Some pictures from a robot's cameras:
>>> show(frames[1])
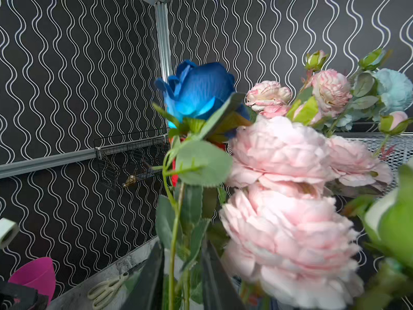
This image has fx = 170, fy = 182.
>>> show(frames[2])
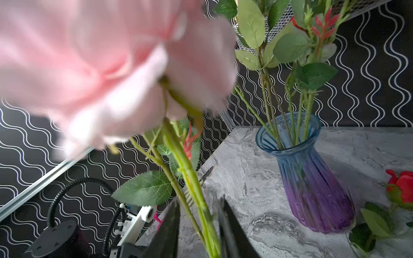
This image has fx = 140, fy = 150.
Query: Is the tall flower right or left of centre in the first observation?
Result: right
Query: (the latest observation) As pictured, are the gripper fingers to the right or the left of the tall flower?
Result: right
